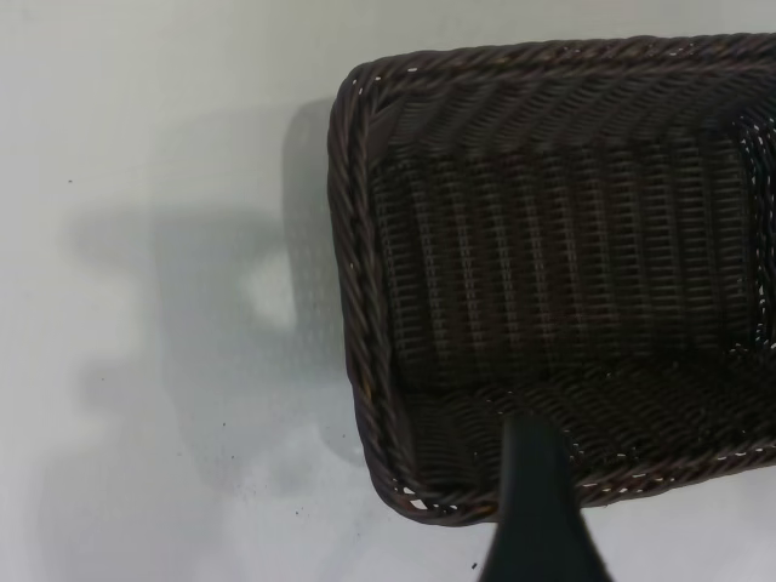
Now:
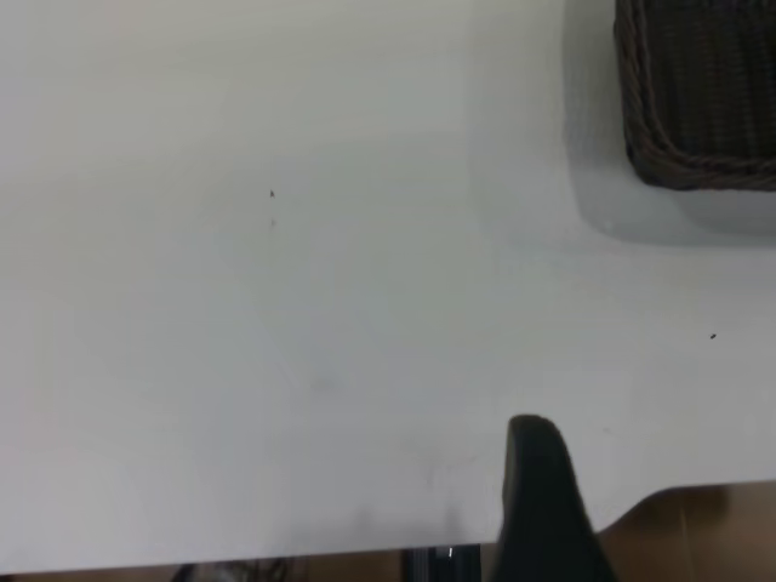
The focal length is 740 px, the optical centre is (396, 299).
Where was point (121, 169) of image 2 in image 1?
out of view
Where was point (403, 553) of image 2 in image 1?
out of view
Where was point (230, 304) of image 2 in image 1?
out of view
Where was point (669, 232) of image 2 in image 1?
hidden
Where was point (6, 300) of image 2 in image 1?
out of view
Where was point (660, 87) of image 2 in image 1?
[411, 281]
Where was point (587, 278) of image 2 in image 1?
[336, 525]
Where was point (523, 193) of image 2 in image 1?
[252, 427]
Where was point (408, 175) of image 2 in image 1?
[92, 425]
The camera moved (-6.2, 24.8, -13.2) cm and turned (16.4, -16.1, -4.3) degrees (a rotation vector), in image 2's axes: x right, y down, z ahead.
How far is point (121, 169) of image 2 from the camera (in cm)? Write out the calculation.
Same point in image 1: out of view, so can't triangulate
Estimated depth ≈ 50.8 cm
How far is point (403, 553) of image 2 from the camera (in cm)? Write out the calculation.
Same point in image 1: out of view, so can't triangulate
Estimated depth ≈ 44.3 cm
